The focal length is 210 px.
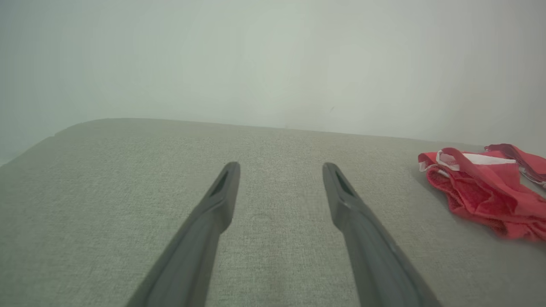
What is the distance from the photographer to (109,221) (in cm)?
19.4

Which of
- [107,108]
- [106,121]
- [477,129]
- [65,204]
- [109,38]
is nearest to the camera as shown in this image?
[65,204]

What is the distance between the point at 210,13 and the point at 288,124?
1.086ft

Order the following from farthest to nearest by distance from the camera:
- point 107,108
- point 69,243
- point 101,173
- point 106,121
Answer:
point 107,108
point 106,121
point 101,173
point 69,243

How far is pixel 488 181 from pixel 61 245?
43.0 cm

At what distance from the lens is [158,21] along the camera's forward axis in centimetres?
45.5

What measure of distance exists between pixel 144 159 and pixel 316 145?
0.26m

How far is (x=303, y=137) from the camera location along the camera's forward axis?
1.264 feet

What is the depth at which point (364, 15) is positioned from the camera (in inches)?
19.09

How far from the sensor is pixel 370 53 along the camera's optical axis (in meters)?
0.53

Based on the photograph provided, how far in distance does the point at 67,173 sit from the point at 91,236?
122 millimetres

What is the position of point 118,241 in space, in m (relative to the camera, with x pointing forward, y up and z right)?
(0.178, -0.083, -0.135)

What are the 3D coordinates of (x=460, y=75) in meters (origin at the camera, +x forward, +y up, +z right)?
(0.575, 0.208, 0.542)

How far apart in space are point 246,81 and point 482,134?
0.81m

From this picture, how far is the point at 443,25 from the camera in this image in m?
0.51

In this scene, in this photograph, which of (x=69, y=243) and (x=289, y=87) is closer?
(x=69, y=243)

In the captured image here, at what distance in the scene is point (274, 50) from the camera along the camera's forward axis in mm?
505

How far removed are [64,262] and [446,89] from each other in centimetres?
84.8

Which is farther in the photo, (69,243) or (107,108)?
(107,108)

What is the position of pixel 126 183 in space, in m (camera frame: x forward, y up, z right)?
(0.237, -0.041, -0.168)

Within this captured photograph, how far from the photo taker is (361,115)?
608 millimetres

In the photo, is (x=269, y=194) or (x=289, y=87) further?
(x=289, y=87)

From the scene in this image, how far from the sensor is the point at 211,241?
7.2 centimetres
